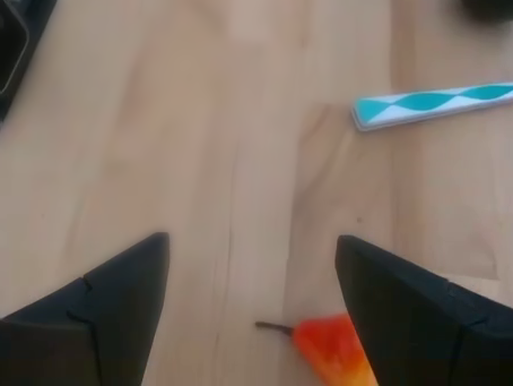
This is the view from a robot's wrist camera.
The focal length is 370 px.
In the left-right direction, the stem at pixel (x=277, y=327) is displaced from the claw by 11 mm right.
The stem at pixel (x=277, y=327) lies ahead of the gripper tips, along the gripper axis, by 25 mm.
